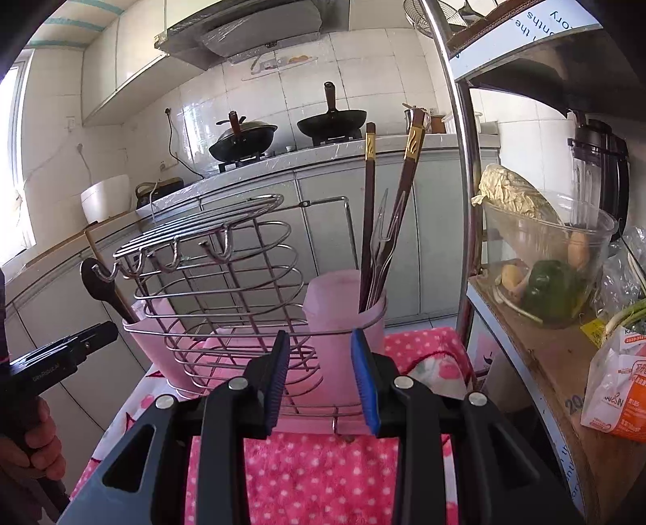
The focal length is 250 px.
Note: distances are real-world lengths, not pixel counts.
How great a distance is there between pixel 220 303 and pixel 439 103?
1.57 m

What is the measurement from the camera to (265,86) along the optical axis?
1.10m

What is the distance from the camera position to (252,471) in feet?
0.65

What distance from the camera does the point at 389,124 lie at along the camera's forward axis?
1157 mm

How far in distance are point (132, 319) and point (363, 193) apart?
0.77m

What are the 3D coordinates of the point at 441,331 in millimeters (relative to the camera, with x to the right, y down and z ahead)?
(175, 82, 327)

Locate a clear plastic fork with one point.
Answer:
[382, 242]

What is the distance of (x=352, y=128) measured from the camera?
928 mm

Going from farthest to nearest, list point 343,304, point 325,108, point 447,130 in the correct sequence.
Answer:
1. point 325,108
2. point 447,130
3. point 343,304

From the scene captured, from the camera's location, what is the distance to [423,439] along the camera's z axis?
0.170ft

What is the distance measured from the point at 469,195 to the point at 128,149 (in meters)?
2.08

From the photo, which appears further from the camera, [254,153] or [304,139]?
[304,139]

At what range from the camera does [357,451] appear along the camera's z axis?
210 mm

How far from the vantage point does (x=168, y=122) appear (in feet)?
3.89

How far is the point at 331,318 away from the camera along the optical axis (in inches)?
6.31

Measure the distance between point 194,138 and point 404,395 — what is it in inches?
66.47

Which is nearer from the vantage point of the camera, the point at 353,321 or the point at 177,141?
the point at 353,321

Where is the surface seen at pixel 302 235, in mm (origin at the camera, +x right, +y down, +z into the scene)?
(-69, -144, 903)
